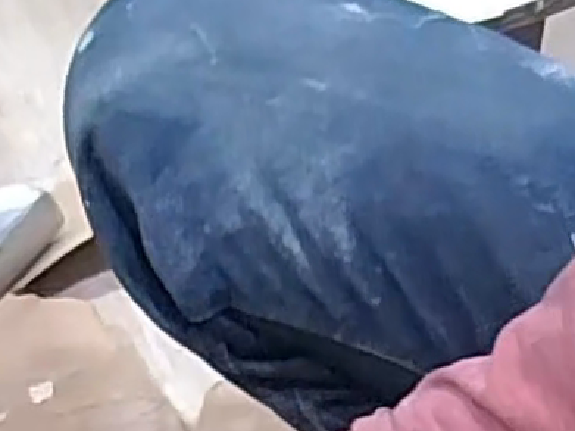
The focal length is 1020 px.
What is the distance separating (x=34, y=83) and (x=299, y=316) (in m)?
0.715

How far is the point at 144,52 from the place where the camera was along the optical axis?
0.376m

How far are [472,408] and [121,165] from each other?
155 millimetres

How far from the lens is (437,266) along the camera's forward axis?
0.390 m

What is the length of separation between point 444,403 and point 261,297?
0.268 ft

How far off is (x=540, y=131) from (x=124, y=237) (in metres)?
0.169

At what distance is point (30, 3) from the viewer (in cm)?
112.9

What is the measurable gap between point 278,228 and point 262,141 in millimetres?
33

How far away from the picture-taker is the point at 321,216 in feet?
1.253

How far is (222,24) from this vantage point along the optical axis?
37.8 centimetres

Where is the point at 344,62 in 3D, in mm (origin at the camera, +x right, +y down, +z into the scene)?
(22, -57, 385)

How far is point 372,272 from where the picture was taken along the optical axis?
388 mm

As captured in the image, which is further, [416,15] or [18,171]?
[18,171]

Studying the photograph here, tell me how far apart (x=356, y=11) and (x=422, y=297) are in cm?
11.5

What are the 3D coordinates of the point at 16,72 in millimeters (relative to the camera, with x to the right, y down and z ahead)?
(-274, -145, 1053)

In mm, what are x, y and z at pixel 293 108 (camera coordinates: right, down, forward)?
(3, -39, 376)

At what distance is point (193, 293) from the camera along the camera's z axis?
39.2 centimetres

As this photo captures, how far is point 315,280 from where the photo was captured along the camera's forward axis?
386 mm

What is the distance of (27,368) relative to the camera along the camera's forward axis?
762mm
